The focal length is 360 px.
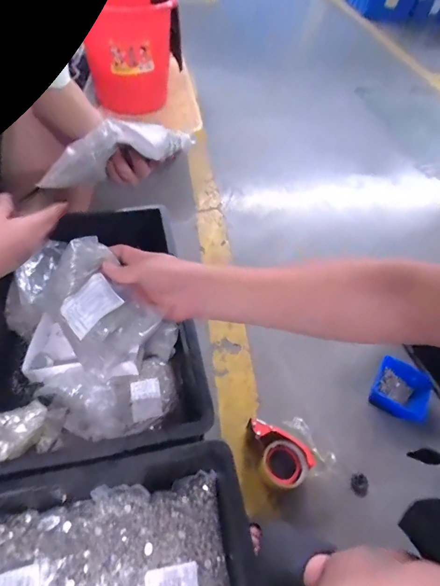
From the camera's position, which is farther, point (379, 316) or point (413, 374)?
point (413, 374)

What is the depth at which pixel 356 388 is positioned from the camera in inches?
32.35

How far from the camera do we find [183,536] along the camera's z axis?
0.44 meters

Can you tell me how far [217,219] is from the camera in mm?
1189

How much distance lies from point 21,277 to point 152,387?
11.83 inches

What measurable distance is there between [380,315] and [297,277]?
0.09 meters

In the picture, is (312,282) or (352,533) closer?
(312,282)

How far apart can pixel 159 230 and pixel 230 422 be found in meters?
0.45

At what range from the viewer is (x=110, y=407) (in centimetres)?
57.0

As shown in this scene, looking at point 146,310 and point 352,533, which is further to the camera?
point 352,533

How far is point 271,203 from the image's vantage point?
143.6 centimetres

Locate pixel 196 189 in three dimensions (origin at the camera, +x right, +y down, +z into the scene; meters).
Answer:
(-0.083, -0.364, 1.246)

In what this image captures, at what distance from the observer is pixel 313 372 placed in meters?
0.84

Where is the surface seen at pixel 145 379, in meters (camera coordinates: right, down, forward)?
(-0.132, 0.154, 0.634)

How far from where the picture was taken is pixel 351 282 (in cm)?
34.1

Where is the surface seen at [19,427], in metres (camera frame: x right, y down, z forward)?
(-0.299, 0.201, 0.530)

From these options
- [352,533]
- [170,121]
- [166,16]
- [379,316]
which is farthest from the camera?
[170,121]

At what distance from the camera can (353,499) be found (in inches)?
27.96

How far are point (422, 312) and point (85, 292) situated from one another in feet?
1.14

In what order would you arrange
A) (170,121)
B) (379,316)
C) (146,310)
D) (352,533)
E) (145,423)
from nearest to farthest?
(379,316) < (146,310) < (145,423) < (352,533) < (170,121)

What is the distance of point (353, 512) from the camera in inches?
27.51

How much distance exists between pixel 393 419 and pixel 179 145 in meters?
0.73

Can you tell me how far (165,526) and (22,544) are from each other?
0.556 feet
